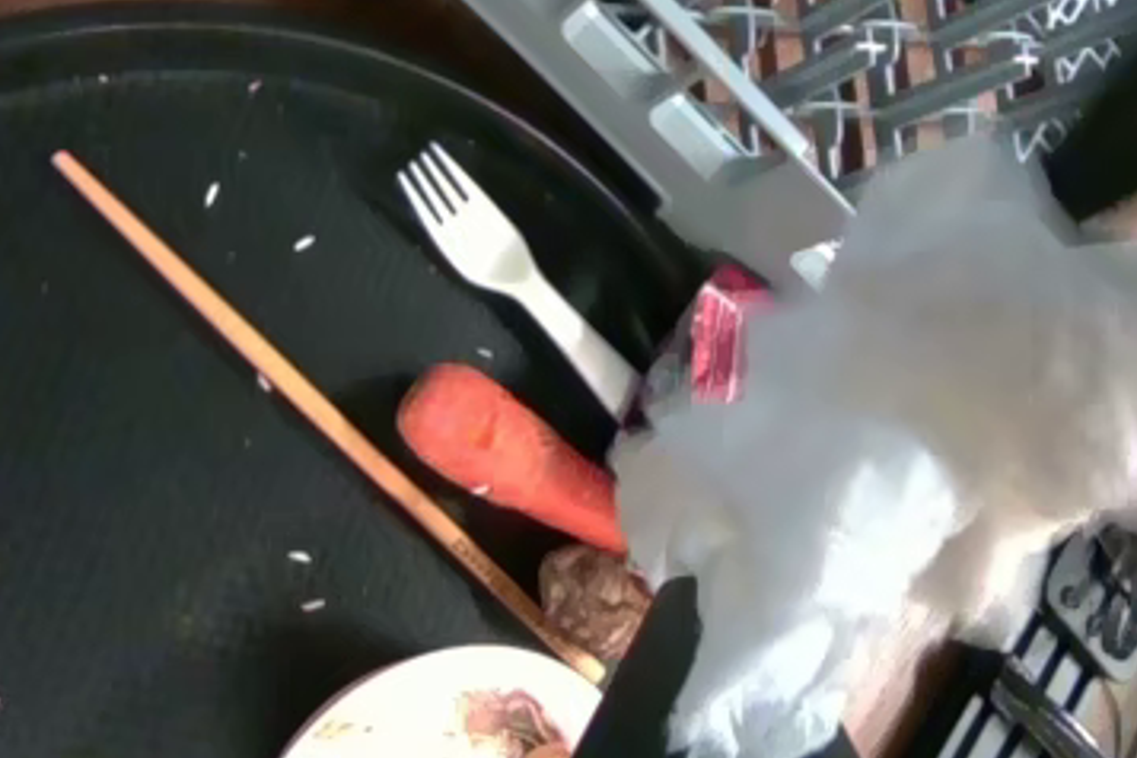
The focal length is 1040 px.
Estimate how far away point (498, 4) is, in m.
0.335
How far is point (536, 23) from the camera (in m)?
0.335
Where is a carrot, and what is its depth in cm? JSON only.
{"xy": [479, 437], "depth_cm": 32.5}
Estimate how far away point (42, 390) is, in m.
0.293
